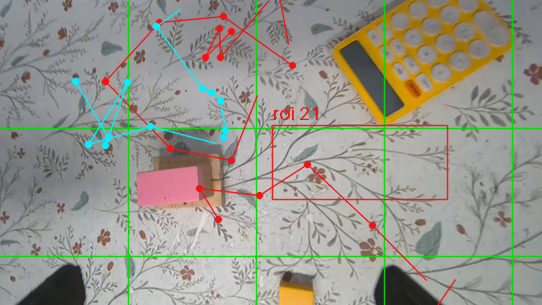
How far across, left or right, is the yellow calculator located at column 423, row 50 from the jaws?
Right by 18.3cm.
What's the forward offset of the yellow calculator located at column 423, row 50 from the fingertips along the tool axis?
21.0cm.
